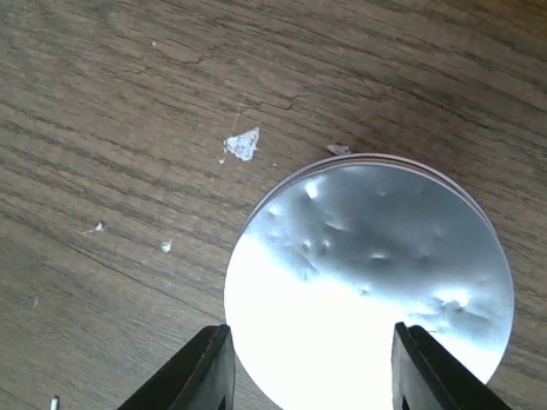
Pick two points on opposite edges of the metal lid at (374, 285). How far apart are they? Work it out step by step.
True size ≈ 8.2 cm
Opposite edges: (242, 363), (488, 220)
Apparent size = √((488 − 242)² + (363 − 220)²) = 285 px
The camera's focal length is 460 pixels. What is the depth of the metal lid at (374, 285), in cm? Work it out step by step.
Depth = focal length × true size ÷ apparent size = 460 × 8.2 ÷ 285 = 13.2 cm
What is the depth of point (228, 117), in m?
0.202
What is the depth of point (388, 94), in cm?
19.2
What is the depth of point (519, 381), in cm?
19.6
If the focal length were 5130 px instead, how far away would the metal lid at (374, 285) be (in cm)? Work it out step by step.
Depth = focal length × true size ÷ apparent size = 5130 × 8.2 ÷ 285 = 147.6 cm
